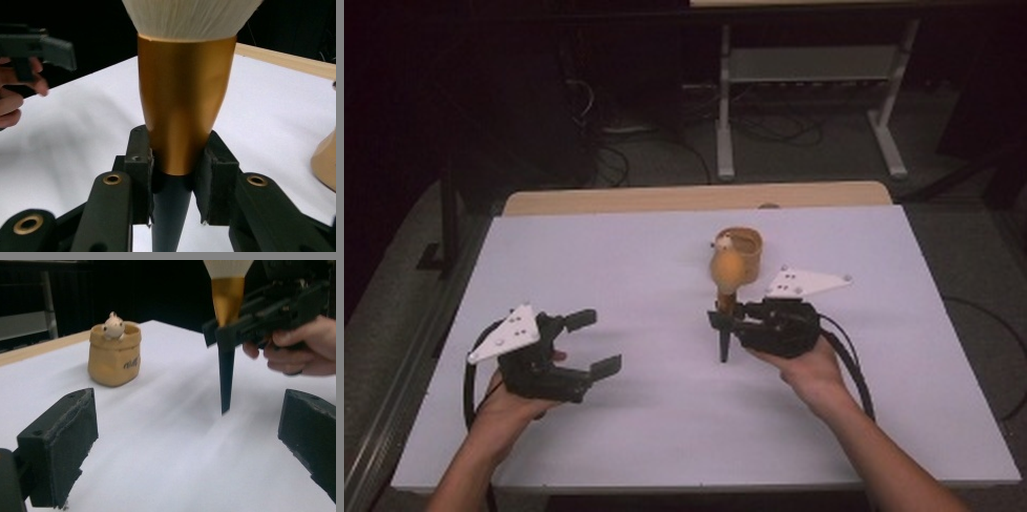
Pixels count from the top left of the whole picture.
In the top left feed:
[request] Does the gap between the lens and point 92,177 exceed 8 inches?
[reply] yes
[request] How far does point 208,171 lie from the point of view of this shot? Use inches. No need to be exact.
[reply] It's roughly 3 inches from the lens.
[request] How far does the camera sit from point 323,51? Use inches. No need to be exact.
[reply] Somewhere near 52 inches.
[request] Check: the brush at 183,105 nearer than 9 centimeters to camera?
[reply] yes
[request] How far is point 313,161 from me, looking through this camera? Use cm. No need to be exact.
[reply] 22 centimeters, roughly.
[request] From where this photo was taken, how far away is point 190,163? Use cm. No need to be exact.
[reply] 8 centimeters or so.
